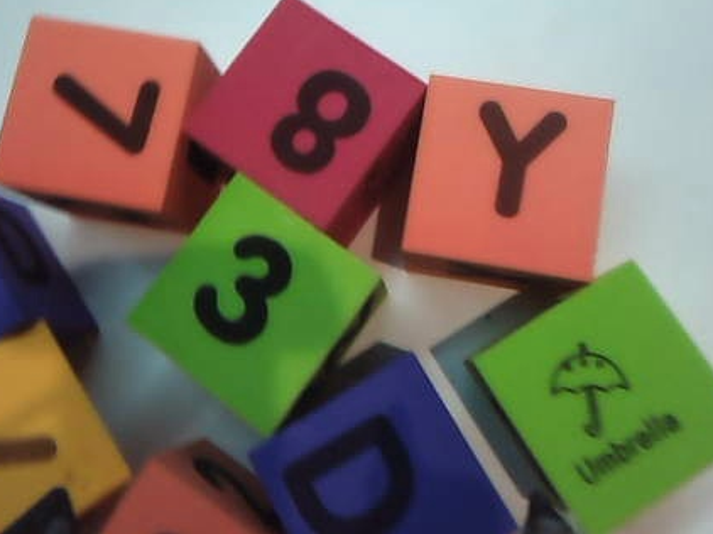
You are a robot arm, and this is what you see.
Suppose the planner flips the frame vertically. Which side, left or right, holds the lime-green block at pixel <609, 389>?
right
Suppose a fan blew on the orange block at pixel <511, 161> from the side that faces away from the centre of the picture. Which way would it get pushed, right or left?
left
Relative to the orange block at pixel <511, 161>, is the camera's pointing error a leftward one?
yes
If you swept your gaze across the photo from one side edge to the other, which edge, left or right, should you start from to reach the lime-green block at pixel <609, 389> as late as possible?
left
